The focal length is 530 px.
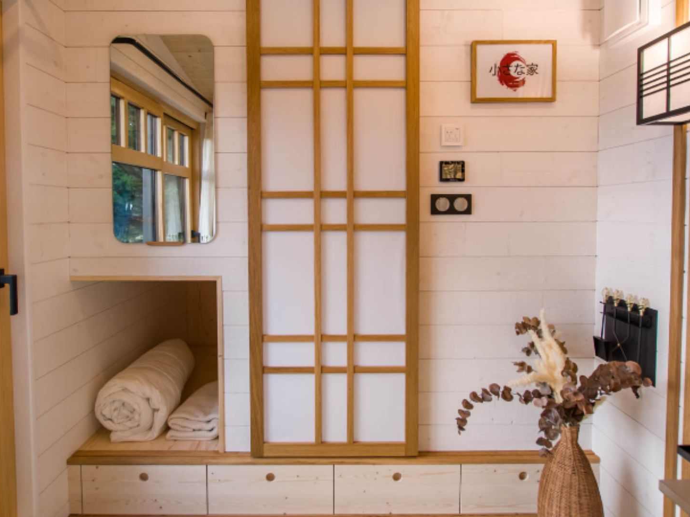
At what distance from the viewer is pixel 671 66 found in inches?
59.9

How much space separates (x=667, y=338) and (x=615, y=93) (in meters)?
0.96

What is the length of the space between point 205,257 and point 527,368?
136cm

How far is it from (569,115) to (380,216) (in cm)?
89

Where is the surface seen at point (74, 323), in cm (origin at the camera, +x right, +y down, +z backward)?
(-111, 27, -214)

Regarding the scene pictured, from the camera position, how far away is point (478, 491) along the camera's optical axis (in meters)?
2.23

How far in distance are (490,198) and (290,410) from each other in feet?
3.96

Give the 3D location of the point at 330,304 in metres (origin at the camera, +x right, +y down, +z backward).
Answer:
(-0.06, 0.19, -2.17)

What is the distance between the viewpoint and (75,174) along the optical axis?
6.98ft

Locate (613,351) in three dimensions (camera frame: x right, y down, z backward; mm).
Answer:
(1040, 362, -2084)

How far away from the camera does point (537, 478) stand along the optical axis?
2236 mm

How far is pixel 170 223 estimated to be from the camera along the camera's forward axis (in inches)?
84.8

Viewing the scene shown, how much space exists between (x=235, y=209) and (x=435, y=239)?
83cm

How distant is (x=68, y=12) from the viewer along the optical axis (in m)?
2.10

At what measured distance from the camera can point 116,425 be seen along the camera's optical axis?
7.46ft

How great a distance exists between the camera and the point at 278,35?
2.10 metres

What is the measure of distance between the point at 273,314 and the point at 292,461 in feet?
2.00

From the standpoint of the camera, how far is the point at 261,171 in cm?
212
